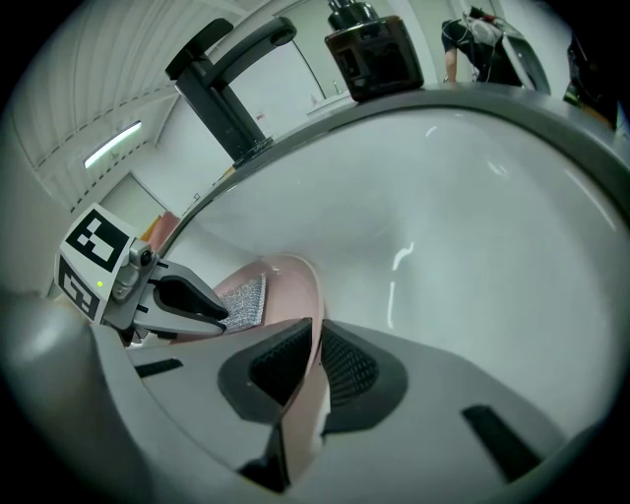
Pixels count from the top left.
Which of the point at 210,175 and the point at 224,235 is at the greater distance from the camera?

The point at 210,175.

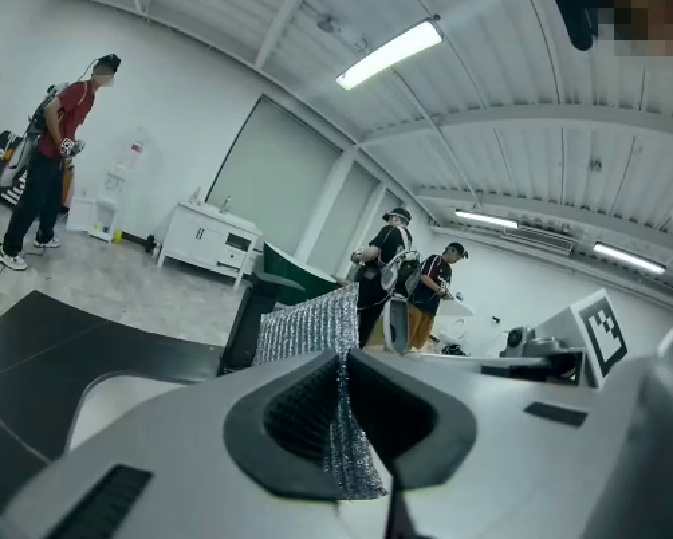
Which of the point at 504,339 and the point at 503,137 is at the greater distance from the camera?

The point at 504,339.

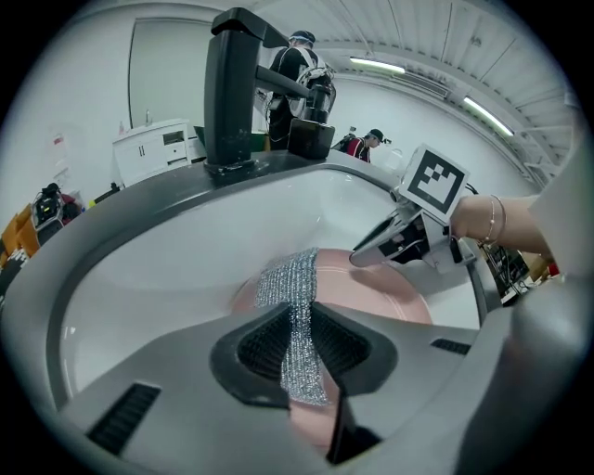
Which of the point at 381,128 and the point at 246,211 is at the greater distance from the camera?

The point at 381,128.

